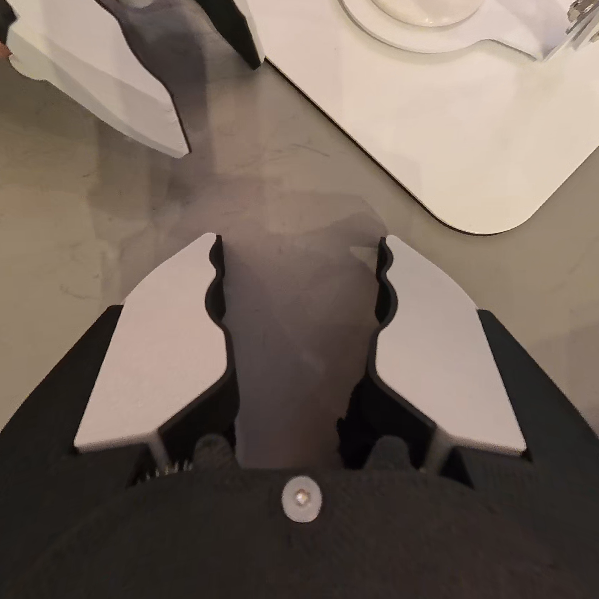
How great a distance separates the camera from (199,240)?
11.8 centimetres

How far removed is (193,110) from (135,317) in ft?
0.360

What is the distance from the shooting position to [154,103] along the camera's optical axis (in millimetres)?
106

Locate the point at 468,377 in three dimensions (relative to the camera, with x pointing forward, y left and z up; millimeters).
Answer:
(75, -36, -16)

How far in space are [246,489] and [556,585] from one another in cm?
4.1

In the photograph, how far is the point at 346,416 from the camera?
139mm

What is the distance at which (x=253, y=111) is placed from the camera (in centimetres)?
14.9

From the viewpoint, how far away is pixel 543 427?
2.61 inches

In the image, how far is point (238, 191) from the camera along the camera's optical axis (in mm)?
146

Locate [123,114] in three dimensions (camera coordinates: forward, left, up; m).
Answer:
(0.104, 0.057, 0.060)

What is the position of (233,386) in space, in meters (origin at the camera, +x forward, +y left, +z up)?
(0.076, 0.014, -0.018)

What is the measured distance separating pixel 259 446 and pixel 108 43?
5.66 inches

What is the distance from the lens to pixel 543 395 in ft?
0.235

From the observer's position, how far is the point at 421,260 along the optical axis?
0.109m

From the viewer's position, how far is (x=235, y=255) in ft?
0.470

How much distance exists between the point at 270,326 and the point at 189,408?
0.242ft

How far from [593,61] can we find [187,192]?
0.200 metres
